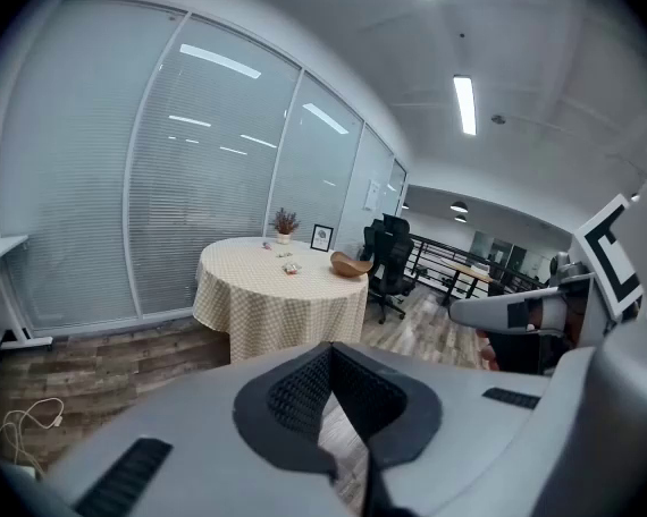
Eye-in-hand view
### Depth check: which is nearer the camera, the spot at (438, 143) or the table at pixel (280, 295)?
table at pixel (280, 295)

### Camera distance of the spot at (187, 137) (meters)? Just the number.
0.841

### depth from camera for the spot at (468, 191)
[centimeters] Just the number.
263.3

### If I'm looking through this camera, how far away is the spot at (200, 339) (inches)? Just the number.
41.7

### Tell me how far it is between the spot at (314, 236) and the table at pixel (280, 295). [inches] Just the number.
32.0

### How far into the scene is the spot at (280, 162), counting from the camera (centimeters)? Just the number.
140.5

